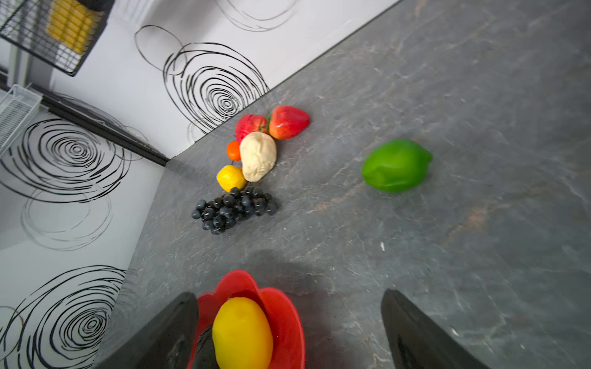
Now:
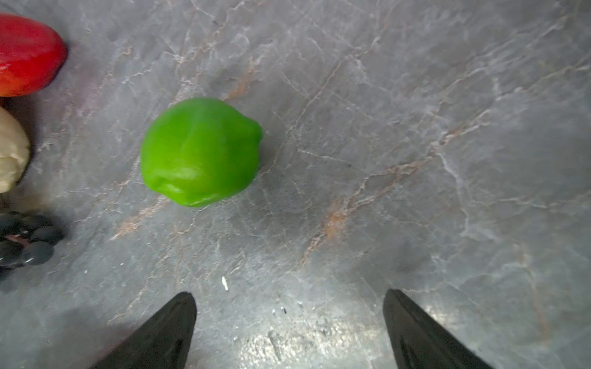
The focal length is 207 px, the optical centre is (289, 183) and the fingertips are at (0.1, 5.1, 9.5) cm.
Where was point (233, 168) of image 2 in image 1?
[416, 169]
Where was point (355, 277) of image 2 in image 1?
[492, 254]
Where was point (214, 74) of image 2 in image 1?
[397, 135]
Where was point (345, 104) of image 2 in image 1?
[489, 153]
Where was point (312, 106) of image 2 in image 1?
[463, 153]
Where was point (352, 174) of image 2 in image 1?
[492, 190]
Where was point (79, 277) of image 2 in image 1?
[279, 231]
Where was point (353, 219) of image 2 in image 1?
[491, 217]
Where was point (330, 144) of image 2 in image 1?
[475, 173]
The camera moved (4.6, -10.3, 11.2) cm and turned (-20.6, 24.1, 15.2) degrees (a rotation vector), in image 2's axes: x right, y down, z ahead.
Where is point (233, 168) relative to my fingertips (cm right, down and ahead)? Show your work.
Match in image 1: (416, 169)
Lens distortion: small
Without the rotation = (416, 169) rotated by (20.6, -24.1, -15.2) degrees = (306, 75)
Disparity in y = 75 - 168 = -93 px
Pixels from centre = 75 - 183 = -108 px
Depth = (focal length * move down - pixels from centre * move ahead) / disparity = (207 * (-10.3) - (-108) * 11.2) / (-93) = (-2132.1 - (-1209.6)) / (-93) = -922.5 / (-93) = 9.9 cm
Right of the camera = (x - centre x) * depth / focal length = (233 - 289) * 9.9 / 207 = -2.7 cm
Down from the camera = (y - centre y) * depth / focal length = (168 - 183) * 9.9 / 207 = -0.7 cm
From the fingertips = (right, down, depth) - fingertips = (-2.7, -0.7, 9.9) - (0.1, 5.1, 9.5) = (-2.8, -5.8, 0.4) cm
If I closed now, would that point be between the fingertips? no
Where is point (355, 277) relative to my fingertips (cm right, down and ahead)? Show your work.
Match in image 1: (492, 254)
Lens distortion: small
Without the rotation = (492, 254) rotated by (20.6, -24.1, -15.2) degrees = (364, 138)
Disparity in y = 138 - 277 = -139 px
Pixels from centre = 138 - 183 = -45 px
Depth = (focal length * move down - pixels from centre * move ahead) / disparity = (207 * (-10.3) - (-45) * 11.2) / (-139) = (-2132.1 - (-504)) / (-139) = -1628.1 / (-139) = 11.7 cm
Right of the camera ~ 3.8 cm
Down from the camera ~ 4.9 cm
From the fingertips = (right, down, depth) - fingertips = (3.8, 4.9, 11.7) - (0.1, 5.1, 9.5) = (3.7, -0.2, 2.2) cm
If I closed now, would that point be between the fingertips? no
